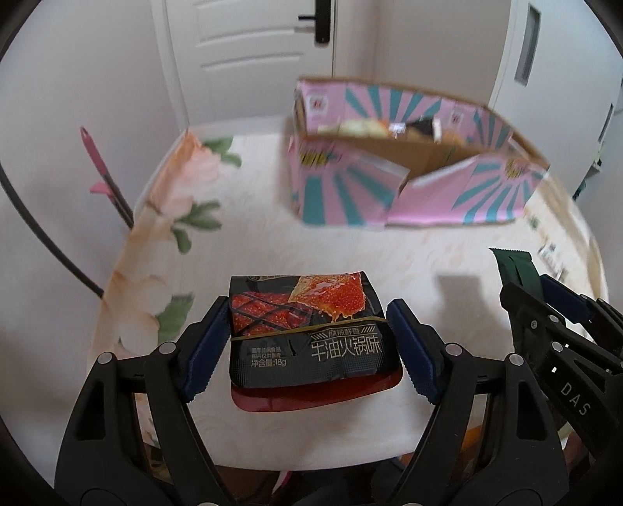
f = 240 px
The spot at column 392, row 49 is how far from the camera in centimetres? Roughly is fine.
about 66cm
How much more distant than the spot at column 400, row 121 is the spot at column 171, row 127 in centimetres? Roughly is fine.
about 66cm
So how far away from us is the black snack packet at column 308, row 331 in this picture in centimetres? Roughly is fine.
about 10cm
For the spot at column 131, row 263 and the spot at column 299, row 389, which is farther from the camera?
the spot at column 131, row 263
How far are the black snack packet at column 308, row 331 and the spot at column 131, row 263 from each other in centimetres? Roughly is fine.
about 21cm
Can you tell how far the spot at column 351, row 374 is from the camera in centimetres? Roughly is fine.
about 8cm
